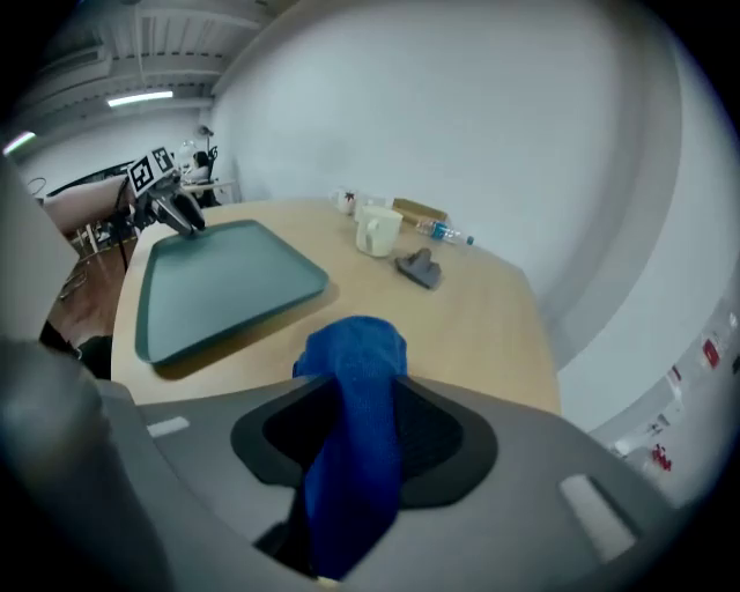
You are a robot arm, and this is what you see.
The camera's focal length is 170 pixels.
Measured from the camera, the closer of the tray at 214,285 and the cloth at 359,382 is the cloth.
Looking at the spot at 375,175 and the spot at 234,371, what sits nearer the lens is the spot at 234,371.
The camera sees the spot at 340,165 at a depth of 91.8 centimetres.
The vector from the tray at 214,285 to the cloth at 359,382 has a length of 22.8 centimetres.
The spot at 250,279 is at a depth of 21.1 centimetres.
